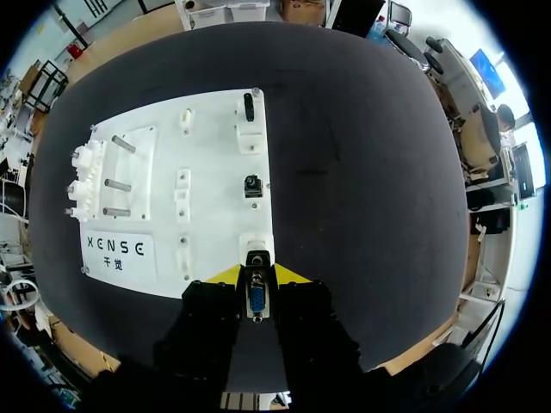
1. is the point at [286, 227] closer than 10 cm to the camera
nope
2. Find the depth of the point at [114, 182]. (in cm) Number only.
14
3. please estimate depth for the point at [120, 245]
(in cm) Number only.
17
